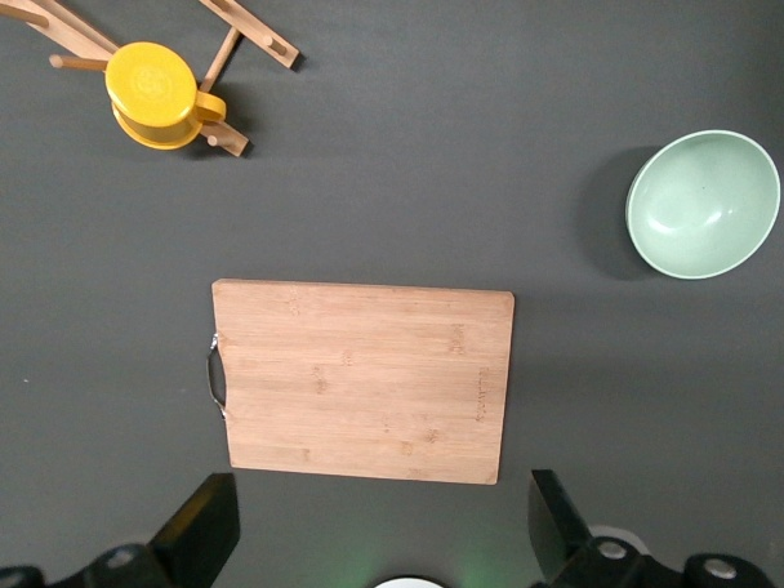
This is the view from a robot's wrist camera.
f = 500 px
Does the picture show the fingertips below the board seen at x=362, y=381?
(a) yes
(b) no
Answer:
(a)
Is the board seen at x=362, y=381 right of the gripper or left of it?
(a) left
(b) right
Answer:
(a)
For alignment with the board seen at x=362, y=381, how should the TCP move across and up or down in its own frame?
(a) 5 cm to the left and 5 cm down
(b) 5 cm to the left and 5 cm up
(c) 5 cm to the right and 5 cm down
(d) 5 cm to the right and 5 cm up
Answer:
(a)
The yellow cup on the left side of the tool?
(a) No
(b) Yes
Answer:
(b)
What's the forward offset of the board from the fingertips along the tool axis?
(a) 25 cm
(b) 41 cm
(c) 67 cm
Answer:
(b)
